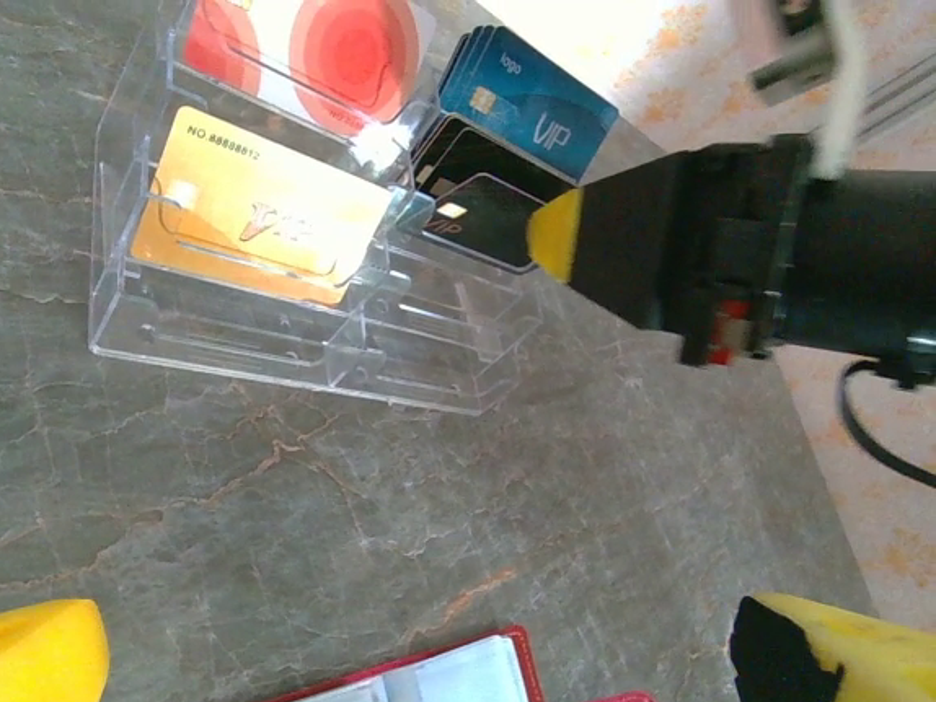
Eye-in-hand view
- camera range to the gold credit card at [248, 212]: 22.3 cm.
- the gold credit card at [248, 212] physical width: 5.2 cm.
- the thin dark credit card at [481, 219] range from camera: 27.7 cm.
